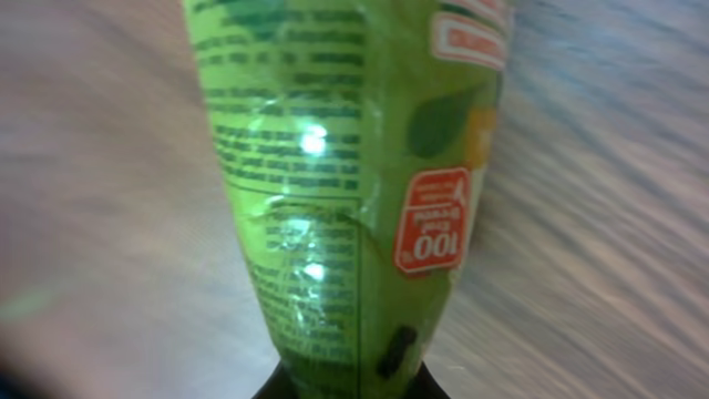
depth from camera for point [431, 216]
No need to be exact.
7 cm

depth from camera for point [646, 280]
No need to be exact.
13 cm

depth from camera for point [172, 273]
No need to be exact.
21 cm

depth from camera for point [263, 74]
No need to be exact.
6 cm

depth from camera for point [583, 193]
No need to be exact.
13 cm

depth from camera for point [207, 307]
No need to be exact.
21 cm

